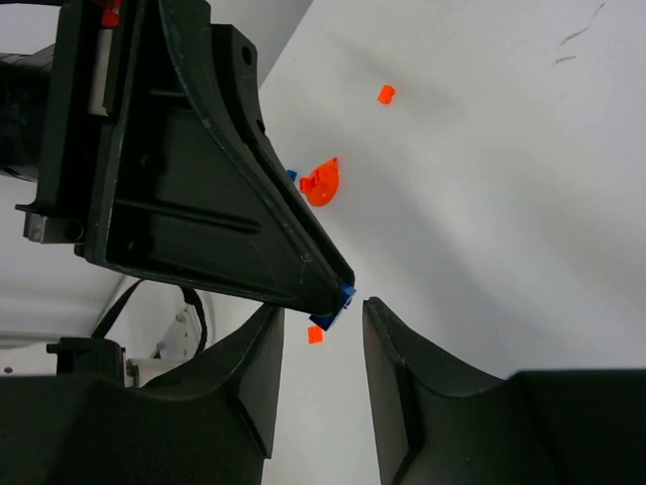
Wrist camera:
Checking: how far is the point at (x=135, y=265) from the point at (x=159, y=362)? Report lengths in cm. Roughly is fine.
40

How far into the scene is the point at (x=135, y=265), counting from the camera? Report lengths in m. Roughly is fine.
0.14

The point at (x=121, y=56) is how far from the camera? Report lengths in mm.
127

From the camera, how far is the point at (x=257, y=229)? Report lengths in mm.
134

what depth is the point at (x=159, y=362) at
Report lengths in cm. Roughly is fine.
48

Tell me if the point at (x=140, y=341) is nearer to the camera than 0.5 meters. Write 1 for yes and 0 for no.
0

